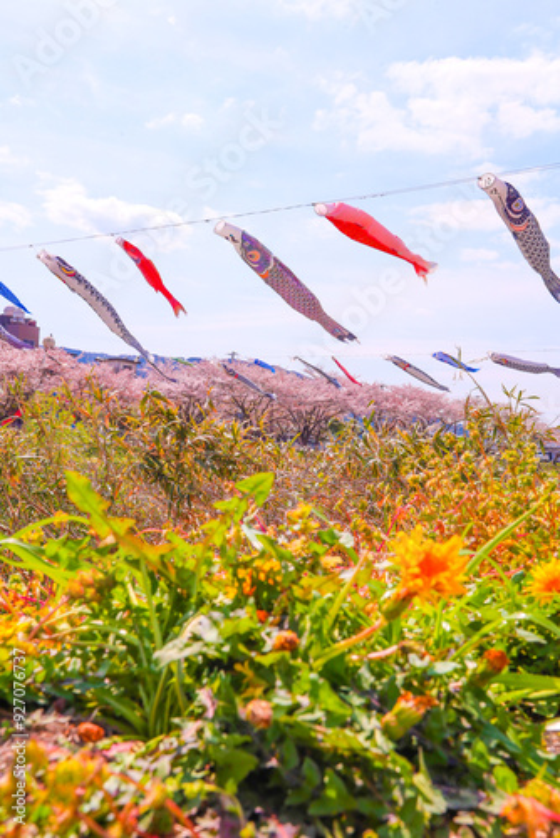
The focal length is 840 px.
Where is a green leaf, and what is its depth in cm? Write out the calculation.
Pixel: (503, 535)
Edge pixels: (466, 569), (552, 490)
Apparent size = √((552 − 466)² + (569 − 490)²) = 117 px
Actual size ≈ 6.3 cm
Distance from the camera = focal length × actual size / apparent size = 840 × 6.3 / 117 = 45.2 cm
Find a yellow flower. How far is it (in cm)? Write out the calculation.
Pixel: (428, 565)
Edge pixels: (389, 543), (463, 587)
Apparent size = √((463 − 389)² + (587 − 543)²) = 86 px
Actual size ≈ 4.3 cm
Distance from the camera = focal length × actual size / apparent size = 840 × 4.3 / 86 = 42.0 cm
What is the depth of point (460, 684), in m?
0.43
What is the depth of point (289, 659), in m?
0.42
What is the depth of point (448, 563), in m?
0.42
